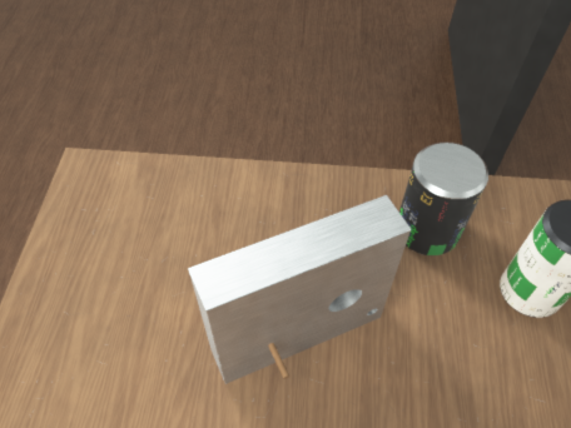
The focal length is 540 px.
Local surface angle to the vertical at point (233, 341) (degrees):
0
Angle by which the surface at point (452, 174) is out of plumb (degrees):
90
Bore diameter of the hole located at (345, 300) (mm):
34
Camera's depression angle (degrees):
53
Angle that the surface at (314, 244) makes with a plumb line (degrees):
90
